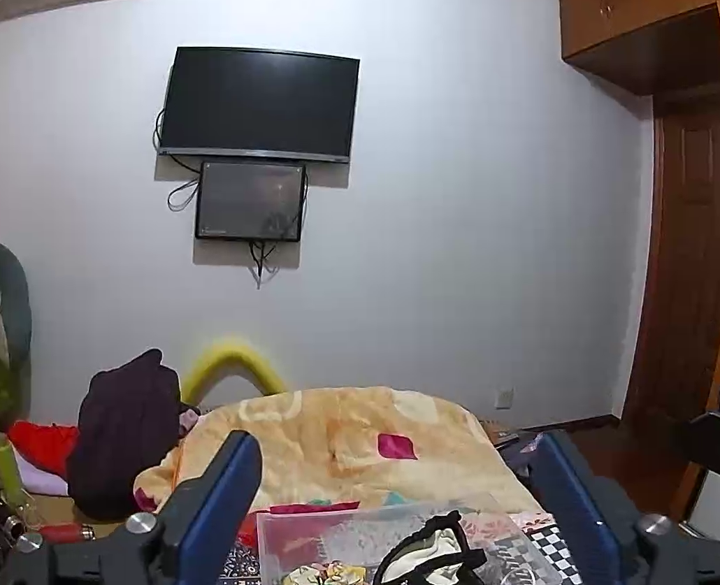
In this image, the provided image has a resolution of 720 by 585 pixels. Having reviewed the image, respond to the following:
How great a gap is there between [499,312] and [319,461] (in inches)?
52.61

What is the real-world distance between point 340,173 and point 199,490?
165.9cm

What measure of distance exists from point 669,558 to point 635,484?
216.6 centimetres

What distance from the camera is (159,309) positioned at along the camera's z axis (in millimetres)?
1553

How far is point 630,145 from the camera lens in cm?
202.5

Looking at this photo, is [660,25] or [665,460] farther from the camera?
[665,460]

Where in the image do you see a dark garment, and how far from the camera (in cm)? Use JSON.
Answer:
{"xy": [126, 432], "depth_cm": 80.3}

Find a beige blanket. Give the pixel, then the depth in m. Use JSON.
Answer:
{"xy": [350, 439], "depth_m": 0.894}

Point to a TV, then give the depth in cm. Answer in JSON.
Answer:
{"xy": [259, 110], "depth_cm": 147.9}

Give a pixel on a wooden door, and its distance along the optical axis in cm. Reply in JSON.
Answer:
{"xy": [688, 264], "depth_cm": 176.6}

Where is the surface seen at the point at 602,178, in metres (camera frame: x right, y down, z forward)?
(1.284, -0.640, 1.993)

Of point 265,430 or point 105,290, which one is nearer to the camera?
point 265,430

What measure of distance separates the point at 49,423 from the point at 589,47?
9.955ft

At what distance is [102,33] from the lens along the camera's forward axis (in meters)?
1.315

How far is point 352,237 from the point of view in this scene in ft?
5.608

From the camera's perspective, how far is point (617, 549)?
67mm

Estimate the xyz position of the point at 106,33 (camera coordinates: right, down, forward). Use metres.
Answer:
(-1.081, -1.095, 1.320)

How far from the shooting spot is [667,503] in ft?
4.568

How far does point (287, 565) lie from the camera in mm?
392

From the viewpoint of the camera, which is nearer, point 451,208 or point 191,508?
point 191,508

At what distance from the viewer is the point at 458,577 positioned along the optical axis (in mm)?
278
